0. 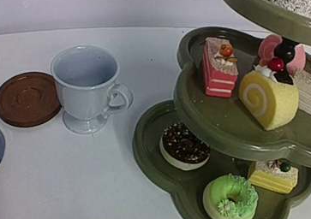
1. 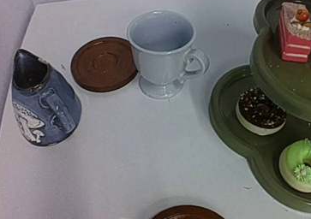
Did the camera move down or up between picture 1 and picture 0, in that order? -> Up
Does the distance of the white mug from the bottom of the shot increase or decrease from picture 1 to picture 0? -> Decrease
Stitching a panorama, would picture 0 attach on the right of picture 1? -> Yes
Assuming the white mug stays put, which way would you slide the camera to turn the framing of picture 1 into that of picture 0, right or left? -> Right
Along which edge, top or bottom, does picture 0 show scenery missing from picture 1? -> Top
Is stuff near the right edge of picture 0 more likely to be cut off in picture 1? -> Yes
